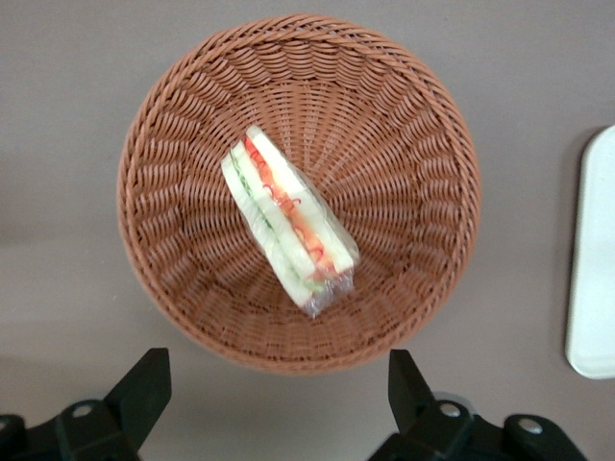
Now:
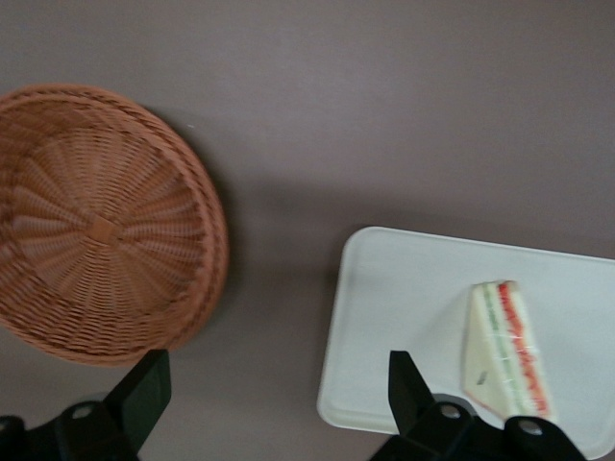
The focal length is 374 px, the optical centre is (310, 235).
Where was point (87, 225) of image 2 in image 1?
hidden
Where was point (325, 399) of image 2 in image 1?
[573, 350]
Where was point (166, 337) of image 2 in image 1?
[409, 314]
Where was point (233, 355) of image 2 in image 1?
[457, 325]
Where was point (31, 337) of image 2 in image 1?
[244, 354]
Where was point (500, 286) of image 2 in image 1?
out of view
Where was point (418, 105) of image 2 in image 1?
out of view
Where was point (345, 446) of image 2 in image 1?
[599, 403]
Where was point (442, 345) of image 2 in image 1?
out of view
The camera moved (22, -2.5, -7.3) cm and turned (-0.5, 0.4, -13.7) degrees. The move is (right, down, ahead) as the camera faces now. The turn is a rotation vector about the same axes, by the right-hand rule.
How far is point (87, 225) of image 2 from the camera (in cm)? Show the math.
Same point in image 1: hidden, so can't triangulate
Depth by eye: about 41.1 cm
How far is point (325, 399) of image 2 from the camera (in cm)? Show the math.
Same point in image 1: (573, 350)
Lens distortion: small
With the camera's turn undone = (573, 350) rotated by (0.5, -0.4, 13.7) degrees = (534, 404)
Parallax in x = 534 - 325 = 209 px
Pixels from centre = 534 - 310 = 224 px
Depth = (focal length * move right - pixels from centre * move ahead) / parallax = (374 * 22 - 224 * (-7.3)) / 209 = (8228 - (-1635.2)) / 209 = 9863.2 / 209 = 47.2 cm
